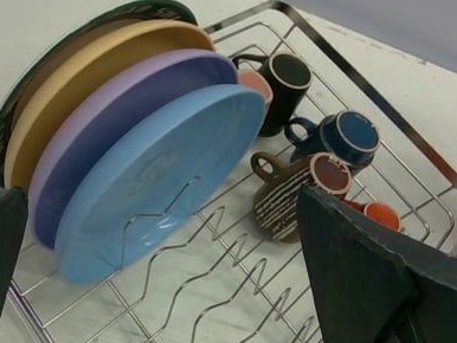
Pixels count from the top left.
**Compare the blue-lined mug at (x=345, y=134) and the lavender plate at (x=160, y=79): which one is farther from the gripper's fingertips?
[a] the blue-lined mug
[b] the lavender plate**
a

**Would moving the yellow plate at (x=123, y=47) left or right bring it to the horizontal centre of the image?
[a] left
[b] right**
b

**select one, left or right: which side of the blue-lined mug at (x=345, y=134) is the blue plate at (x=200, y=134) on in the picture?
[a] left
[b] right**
a

